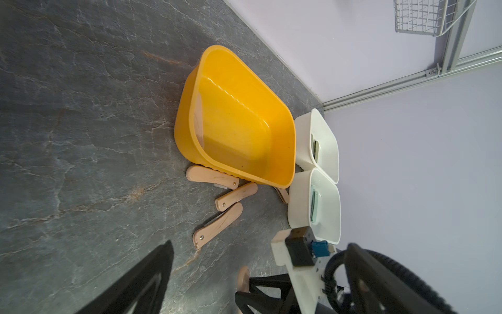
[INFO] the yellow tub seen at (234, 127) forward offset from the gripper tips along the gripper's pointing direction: 10.4 inches
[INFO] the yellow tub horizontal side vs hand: left
